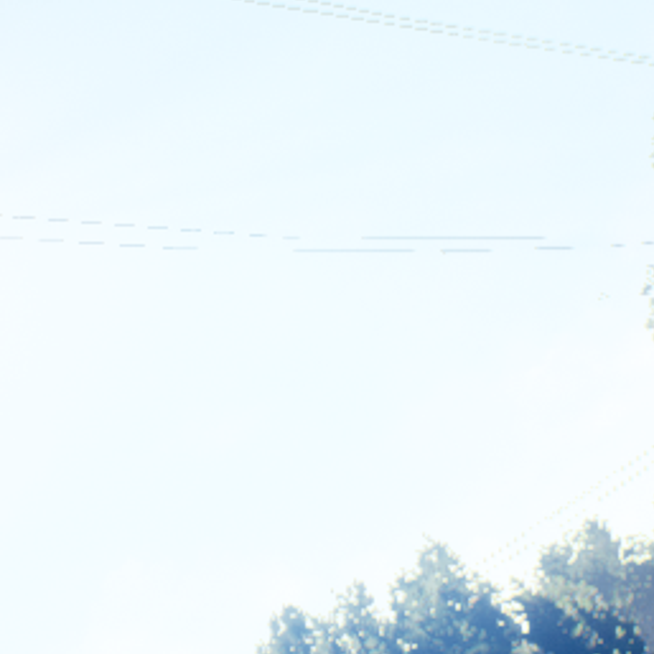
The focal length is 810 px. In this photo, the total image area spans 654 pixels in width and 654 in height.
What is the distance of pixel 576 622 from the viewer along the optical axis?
4280 cm

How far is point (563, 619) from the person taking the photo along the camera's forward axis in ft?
141

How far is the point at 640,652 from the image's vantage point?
54.0 meters

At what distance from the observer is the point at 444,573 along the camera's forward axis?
41.5 meters
